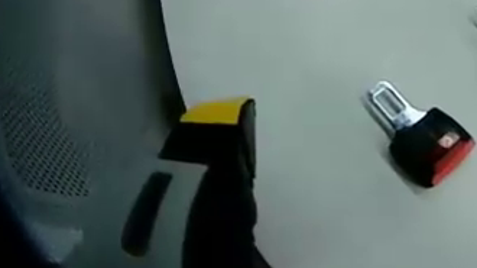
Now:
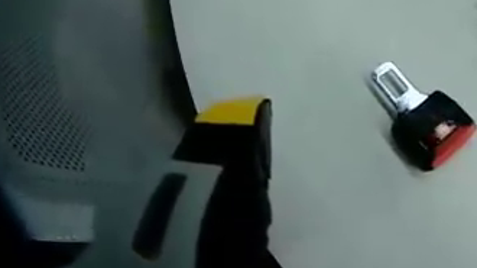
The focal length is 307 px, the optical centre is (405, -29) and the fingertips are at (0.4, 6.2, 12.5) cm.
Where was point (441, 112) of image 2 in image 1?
[439, 129]
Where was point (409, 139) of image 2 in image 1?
[408, 157]
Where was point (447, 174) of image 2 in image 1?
[447, 190]
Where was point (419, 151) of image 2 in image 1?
[419, 168]
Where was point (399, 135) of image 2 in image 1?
[398, 153]
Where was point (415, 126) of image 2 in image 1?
[413, 144]
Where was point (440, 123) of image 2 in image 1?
[438, 140]
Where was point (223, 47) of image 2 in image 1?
[219, 69]
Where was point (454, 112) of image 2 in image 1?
[452, 128]
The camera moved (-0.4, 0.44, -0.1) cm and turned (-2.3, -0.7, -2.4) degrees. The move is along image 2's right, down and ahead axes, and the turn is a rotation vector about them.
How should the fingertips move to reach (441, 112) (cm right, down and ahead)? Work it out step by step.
Same point in image 1: (439, 129)
Lens distortion: too large to triangulate
Depth ≈ 19.8 cm
Right of the camera ≈ 2.5 cm
Down from the camera ≈ 9.8 cm
From the fingertips = (right, down, depth) − fingertips = (2.5, 9.8, 19.8) − (0.4, 6.2, 12.5) = (2.1, 3.6, 7.3) cm
Between the fingers? no
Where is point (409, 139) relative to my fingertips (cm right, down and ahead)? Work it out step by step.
Same point in image 1: (408, 157)
Lens distortion: too large to triangulate
Depth ≈ 18.8 cm
Right of the camera ≈ 0.3 cm
Down from the camera ≈ 11.5 cm
From the fingertips = (right, down, depth) − fingertips = (0.3, 11.5, 18.8) − (0.4, 6.2, 12.5) = (-0.1, 5.3, 6.3) cm
Between the fingers? no
